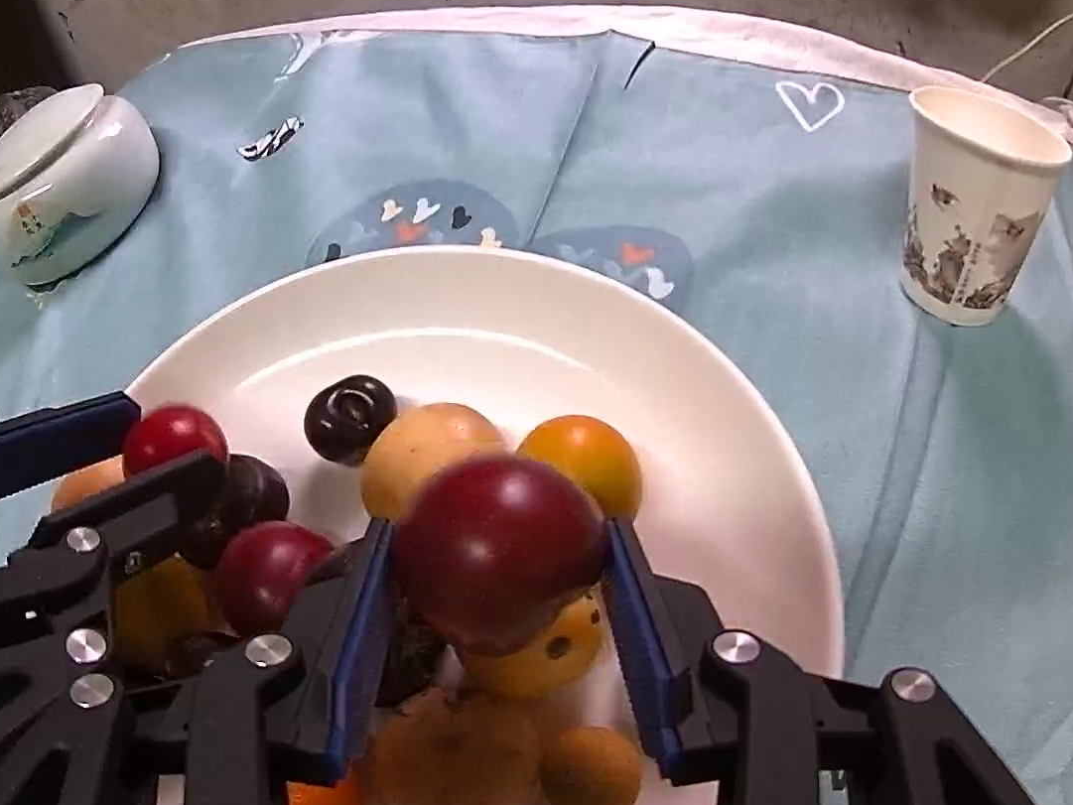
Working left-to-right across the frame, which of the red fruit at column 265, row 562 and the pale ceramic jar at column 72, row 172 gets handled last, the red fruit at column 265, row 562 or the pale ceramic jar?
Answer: the red fruit
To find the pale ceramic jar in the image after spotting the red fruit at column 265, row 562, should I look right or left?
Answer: left
